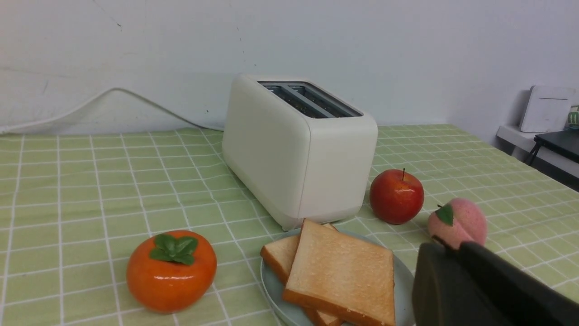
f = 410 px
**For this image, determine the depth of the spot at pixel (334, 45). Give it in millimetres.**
873 mm

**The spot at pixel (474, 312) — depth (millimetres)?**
84 mm

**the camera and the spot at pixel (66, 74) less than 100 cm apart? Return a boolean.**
True

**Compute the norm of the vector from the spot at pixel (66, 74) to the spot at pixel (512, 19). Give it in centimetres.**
107.0 cm

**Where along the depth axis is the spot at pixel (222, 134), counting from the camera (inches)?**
31.4 in

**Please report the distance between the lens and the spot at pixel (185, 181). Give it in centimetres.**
61.2 cm

